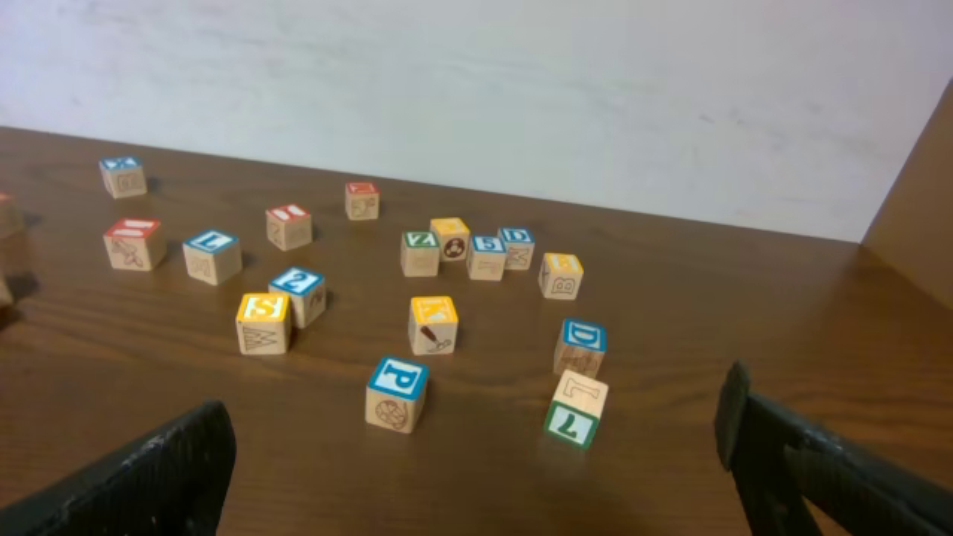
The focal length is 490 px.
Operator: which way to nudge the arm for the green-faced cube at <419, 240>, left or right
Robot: Left
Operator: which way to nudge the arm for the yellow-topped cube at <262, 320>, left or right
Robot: Left
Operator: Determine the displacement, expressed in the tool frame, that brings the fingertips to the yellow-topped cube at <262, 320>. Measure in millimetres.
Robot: Left by 137 millimeters, then down by 91 millimeters, then forward by 198 millimeters
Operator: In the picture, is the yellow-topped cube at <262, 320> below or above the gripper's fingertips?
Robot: Above
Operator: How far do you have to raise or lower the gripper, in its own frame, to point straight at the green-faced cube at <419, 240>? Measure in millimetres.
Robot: Down by 86 millimeters
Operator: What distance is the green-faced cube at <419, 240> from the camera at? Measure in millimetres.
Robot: 427 millimeters
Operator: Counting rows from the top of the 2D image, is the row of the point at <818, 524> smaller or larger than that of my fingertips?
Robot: Larger
